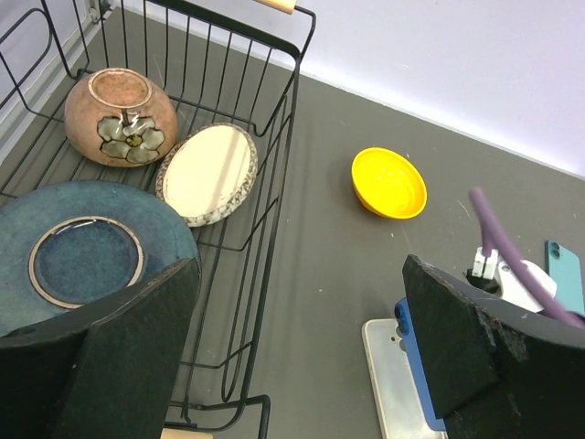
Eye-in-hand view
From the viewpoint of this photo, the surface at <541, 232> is 0.678 meters away.
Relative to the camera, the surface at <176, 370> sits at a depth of 0.125 meters.
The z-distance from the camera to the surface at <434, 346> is 0.115 meters.
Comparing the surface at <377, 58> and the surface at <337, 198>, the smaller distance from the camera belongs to the surface at <337, 198>.
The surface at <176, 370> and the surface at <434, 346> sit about 0.089 meters from each other.
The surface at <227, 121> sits 0.556 meters from the camera.
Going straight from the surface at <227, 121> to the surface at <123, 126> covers 0.187 meters.
